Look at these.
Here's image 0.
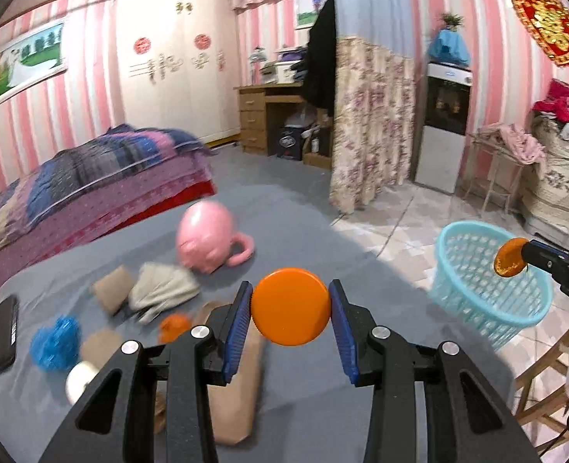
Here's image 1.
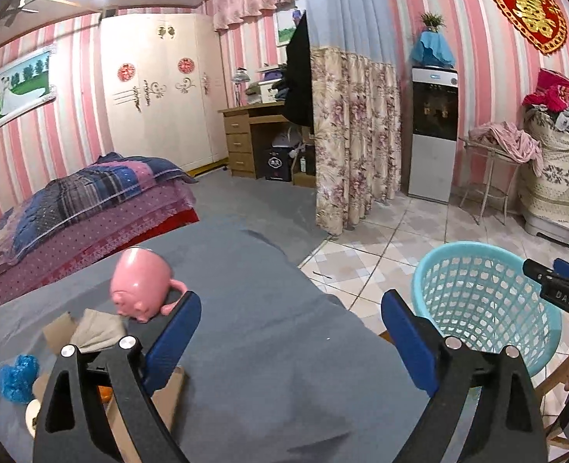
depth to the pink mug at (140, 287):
23.4 cm.
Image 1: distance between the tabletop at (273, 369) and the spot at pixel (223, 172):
275.9 cm.
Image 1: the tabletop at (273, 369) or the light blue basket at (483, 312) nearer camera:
The tabletop.
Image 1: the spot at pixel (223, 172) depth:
272.7 cm.
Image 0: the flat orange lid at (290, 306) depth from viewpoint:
10.4 cm.
